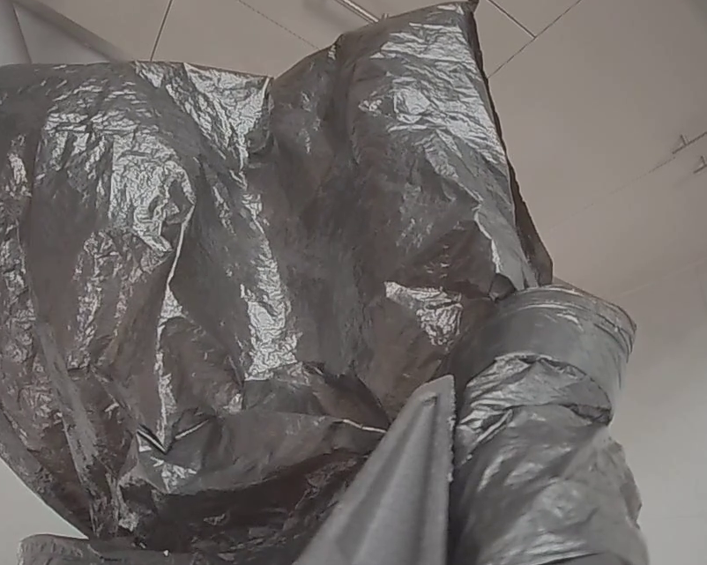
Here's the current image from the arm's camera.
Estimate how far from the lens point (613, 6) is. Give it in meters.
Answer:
Its depth is about 0.434 meters.
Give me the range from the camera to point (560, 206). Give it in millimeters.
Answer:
Depth: 831 millimeters.
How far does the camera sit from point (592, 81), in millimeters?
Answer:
Close to 547 millimeters.
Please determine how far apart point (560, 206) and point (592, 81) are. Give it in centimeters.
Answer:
I get 32.4 centimeters.
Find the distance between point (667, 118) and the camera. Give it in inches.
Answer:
22.5 inches, roughly.
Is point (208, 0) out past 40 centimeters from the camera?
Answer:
Yep
